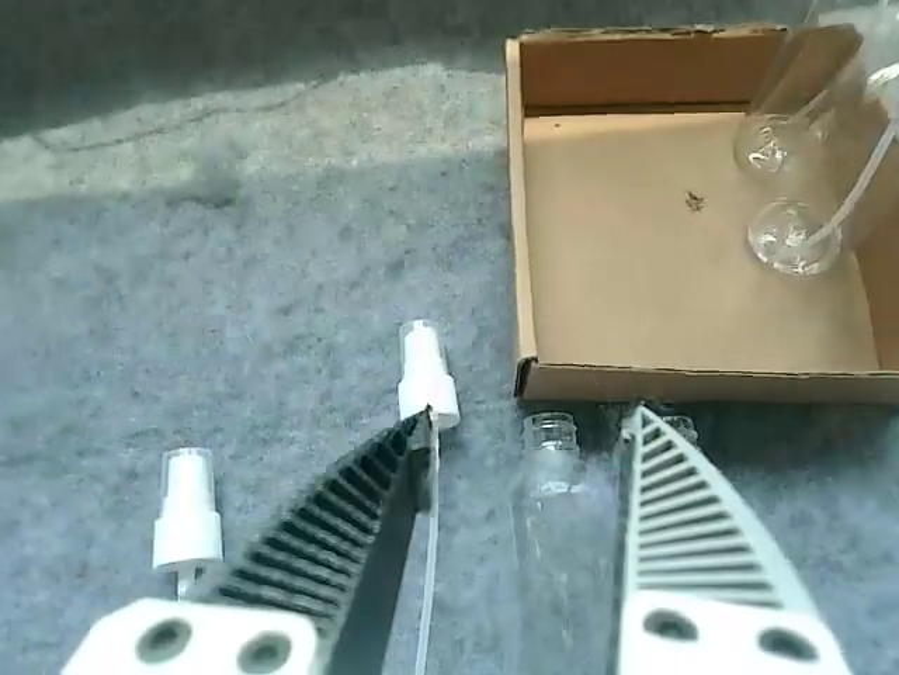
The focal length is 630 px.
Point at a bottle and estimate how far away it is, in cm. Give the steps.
Location: (556, 523)
Edge pixels: (516, 545), (596, 543)
Span in pixels = sqrt((596 - 516)^2 + (545 - 543)^2) = 80 px
True span: about 2.8 cm
Depth = focal length * true span / span in pixels = 630 * 2.8 / 80 = 22.1 cm
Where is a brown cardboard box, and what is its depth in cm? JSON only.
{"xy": [644, 298], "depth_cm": 26.2}
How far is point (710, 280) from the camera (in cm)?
26.4
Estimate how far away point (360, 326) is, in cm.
26.5
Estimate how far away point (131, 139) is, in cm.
31.4
